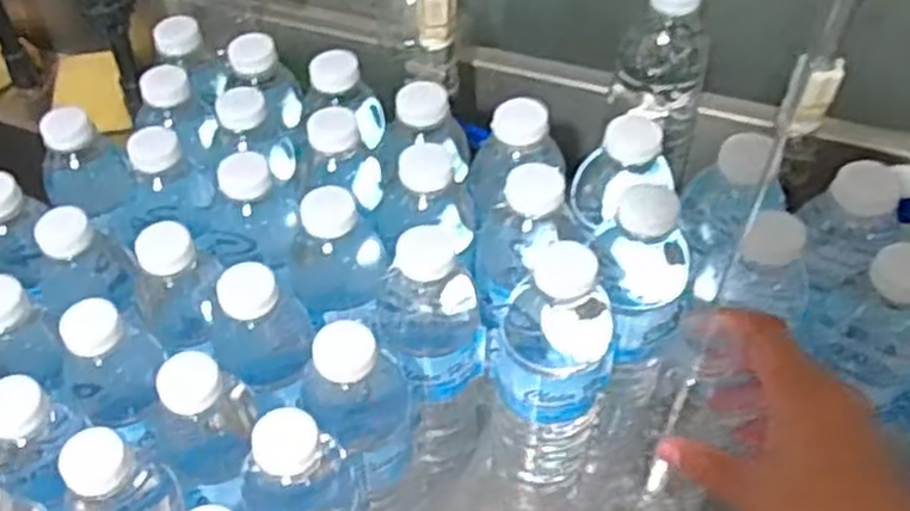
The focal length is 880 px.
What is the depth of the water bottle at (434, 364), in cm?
54.2
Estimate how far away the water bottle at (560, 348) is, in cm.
51.6
